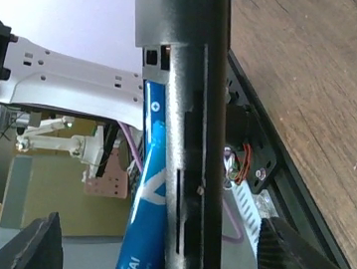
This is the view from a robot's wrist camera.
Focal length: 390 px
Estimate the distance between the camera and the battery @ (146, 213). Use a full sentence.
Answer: From where the picture was taken, the battery @ (146, 213) is about 8.1 cm away.
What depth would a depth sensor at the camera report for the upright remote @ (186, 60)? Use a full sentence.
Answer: From where the picture was taken, the upright remote @ (186, 60) is about 6.8 cm away.
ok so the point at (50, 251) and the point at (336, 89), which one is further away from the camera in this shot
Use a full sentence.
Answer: In terms of distance to the camera, between the point at (50, 251) and the point at (336, 89) the larger belongs to the point at (336, 89).
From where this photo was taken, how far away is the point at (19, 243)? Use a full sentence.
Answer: The point at (19, 243) has a depth from the camera of 7.9 cm.
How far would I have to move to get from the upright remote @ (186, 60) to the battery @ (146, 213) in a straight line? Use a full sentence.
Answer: The battery @ (146, 213) lies at a distance from the upright remote @ (186, 60) of about 3.3 cm.
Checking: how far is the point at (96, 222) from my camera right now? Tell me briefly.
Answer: The depth of the point at (96, 222) is 360.0 cm.
